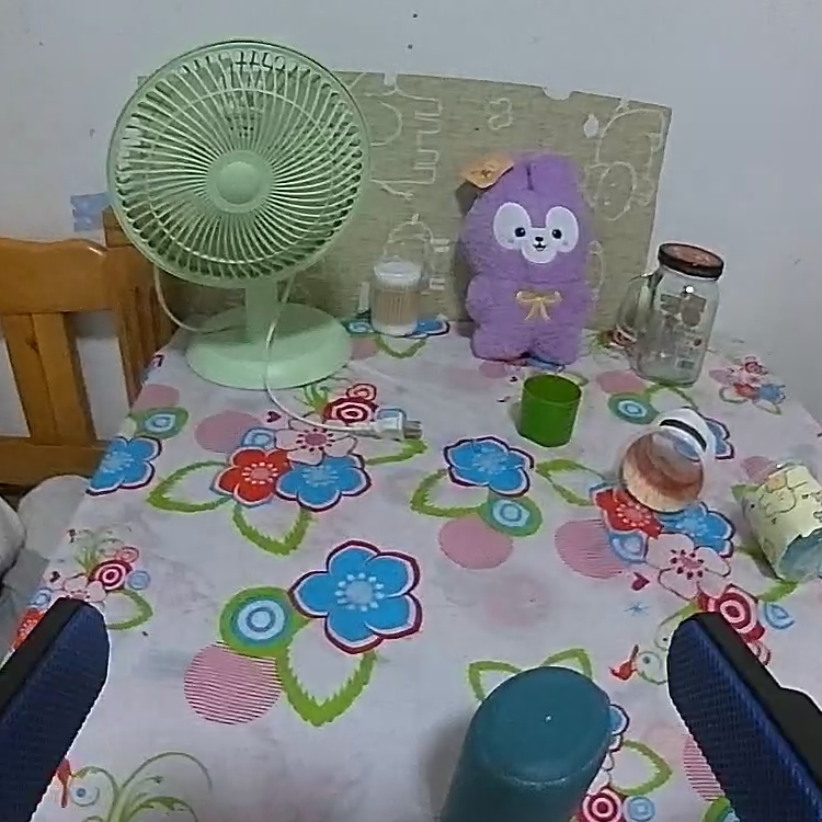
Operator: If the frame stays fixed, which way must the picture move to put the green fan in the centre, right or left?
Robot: right
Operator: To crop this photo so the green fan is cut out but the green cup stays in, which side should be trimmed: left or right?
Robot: left
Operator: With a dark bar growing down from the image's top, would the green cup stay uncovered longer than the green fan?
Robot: yes
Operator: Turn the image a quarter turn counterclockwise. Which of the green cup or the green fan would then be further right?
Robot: the green cup
